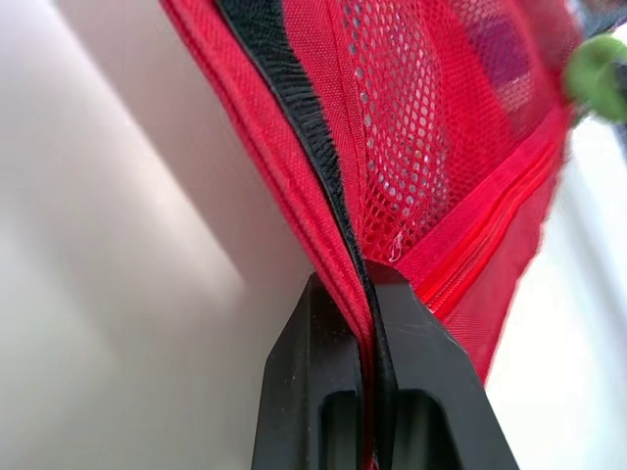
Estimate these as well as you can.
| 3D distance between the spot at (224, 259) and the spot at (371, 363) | 4.2 centimetres. |
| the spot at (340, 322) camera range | 6.5 centimetres. |
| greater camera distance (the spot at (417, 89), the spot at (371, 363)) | The spot at (417, 89). |
